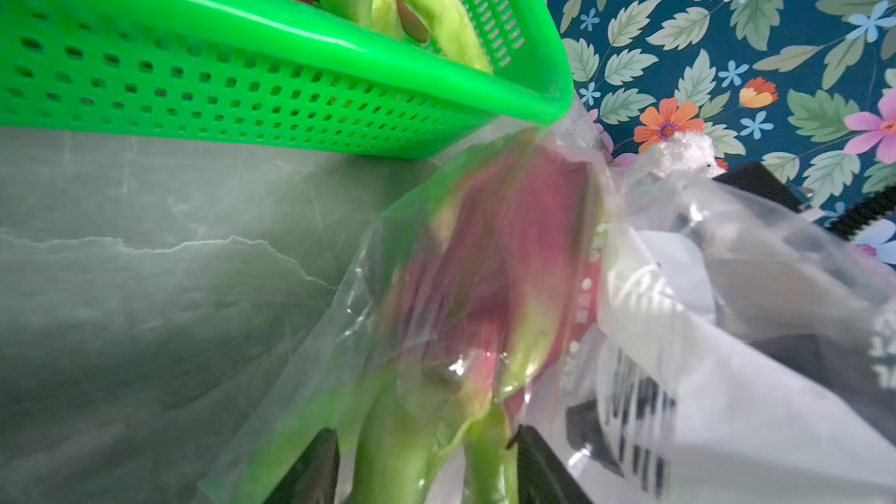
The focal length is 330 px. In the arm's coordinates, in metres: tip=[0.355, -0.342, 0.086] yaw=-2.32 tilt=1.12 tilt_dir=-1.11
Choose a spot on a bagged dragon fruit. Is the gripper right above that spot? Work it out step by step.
Bagged dragon fruit: pixel (493, 265)
Where the gripper would land: (434, 443)
Error right in the image ≈ 0.012 m
Error up in the image ≈ 0.050 m
Image right, in the arm's axes = (cos(yaw), sin(yaw)) = (cos(-2.32), sin(-2.32)) = (-0.681, -0.732)
Image up, in the arm's axes = (-sin(yaw), cos(yaw)) = (0.732, -0.681)
Move = error right × image right + error up × image up = 0.012 × (-0.681, -0.732) + 0.050 × (0.732, -0.681) = (0.028, -0.043) m
Goal = tip + move = (0.355, -0.342) + (0.028, -0.043) = (0.383, -0.385) m
Distance to move = √(0.028² + (-0.043)²) = 0.051 m
Lined up (within 0.02 m)? 0.051 ≥ 0.02, so no
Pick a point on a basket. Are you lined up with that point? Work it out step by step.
Basket: pixel (281, 33)
Where the gripper would land: (434, 443)
Error right in the image ≈ -0.067 m
Error up in the image ≈ 0.090 m
Image right, in the arm's axes = (cos(yaw), sin(yaw)) = (cos(-2.32), sin(-2.32)) = (-0.681, -0.732)
Image up, in the arm's axes = (-sin(yaw), cos(yaw)) = (0.732, -0.681)
Move = error right × image right + error up × image up = -0.067 × (-0.681, -0.732) + 0.090 × (0.732, -0.681) = (0.112, -0.012) m
Goal = tip + move = (0.355, -0.342) + (0.112, -0.012) = (0.467, -0.354) m
Distance to move = √(0.112² + (-0.012)²) = 0.113 m
Lined up (within 0.02 m)? 0.113 ≥ 0.02, so no
